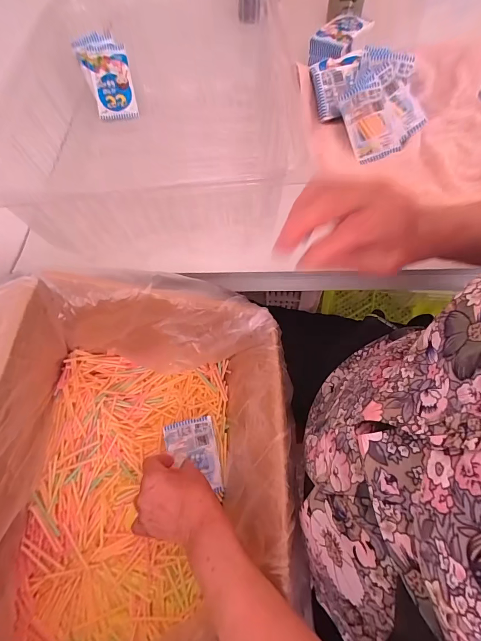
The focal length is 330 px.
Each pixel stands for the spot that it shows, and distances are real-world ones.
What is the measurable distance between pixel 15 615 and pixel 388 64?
0.841 metres

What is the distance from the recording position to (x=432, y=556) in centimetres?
17.5

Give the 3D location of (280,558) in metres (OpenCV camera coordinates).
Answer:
(0.035, 0.212, 0.291)

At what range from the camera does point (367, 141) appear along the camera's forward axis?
1.584ft

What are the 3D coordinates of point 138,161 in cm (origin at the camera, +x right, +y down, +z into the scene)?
(-16.2, -25.3, 51.9)

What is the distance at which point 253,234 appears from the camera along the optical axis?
40.9 cm

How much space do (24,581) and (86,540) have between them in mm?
69

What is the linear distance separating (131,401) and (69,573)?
21.0 cm

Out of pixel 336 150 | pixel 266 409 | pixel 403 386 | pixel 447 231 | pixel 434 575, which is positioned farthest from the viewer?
pixel 336 150

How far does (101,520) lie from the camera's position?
1.396 ft

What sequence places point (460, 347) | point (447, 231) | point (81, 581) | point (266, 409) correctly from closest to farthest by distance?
point (460, 347), point (447, 231), point (266, 409), point (81, 581)

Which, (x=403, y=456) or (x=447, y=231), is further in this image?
(x=447, y=231)

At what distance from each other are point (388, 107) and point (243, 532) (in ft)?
1.935

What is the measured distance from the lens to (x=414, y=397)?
0.783 feet

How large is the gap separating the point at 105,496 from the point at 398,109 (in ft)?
2.235

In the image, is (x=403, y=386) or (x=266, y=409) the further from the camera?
(x=266, y=409)

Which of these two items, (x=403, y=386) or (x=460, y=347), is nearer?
(x=460, y=347)

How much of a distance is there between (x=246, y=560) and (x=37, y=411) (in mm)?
284

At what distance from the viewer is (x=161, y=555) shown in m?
0.423

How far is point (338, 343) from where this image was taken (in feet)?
1.956

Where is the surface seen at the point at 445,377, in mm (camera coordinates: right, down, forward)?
(141, 39, 225)

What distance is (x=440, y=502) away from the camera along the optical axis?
183 mm

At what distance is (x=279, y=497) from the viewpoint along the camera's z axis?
1.014ft
